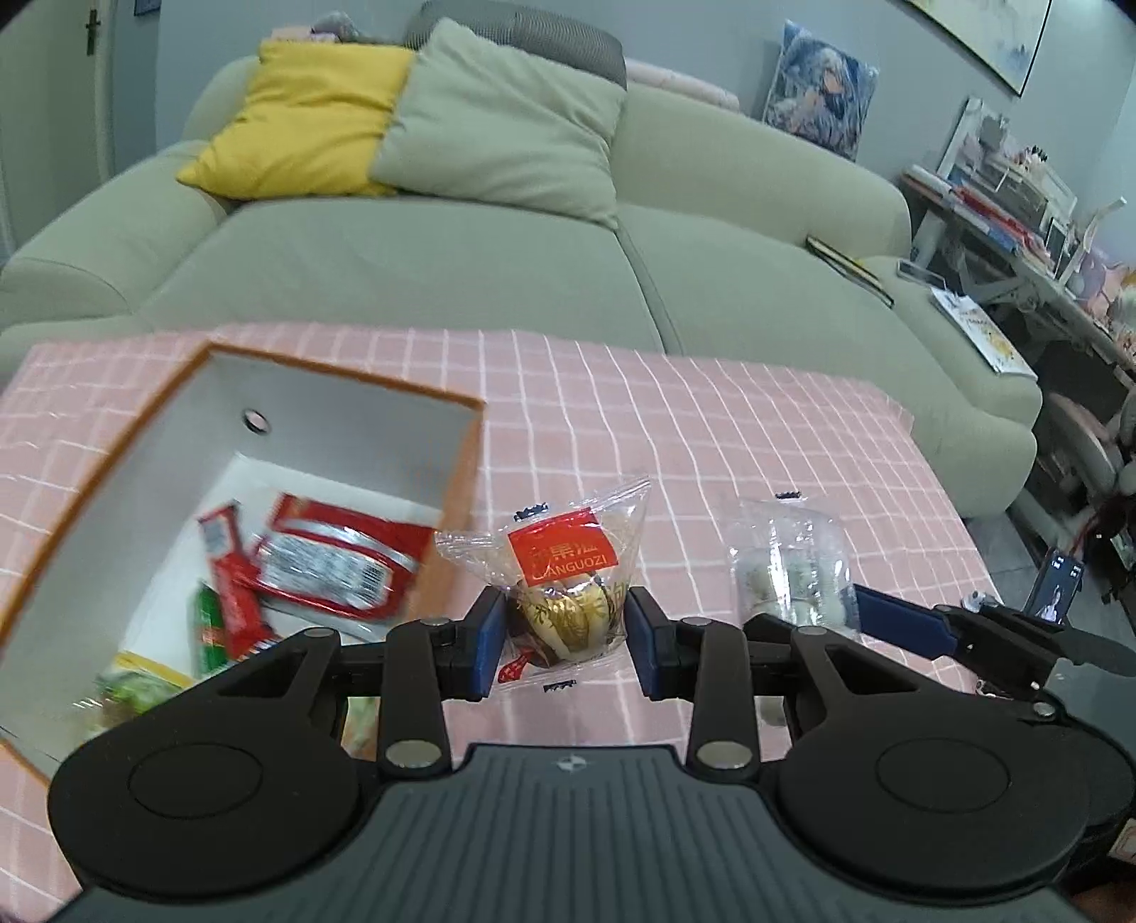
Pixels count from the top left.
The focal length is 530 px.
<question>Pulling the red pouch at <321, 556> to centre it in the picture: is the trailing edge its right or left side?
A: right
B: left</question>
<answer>B</answer>
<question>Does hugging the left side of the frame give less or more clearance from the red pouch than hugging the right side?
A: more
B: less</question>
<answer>B</answer>
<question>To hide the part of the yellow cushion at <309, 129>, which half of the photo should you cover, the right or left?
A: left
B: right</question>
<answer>A</answer>
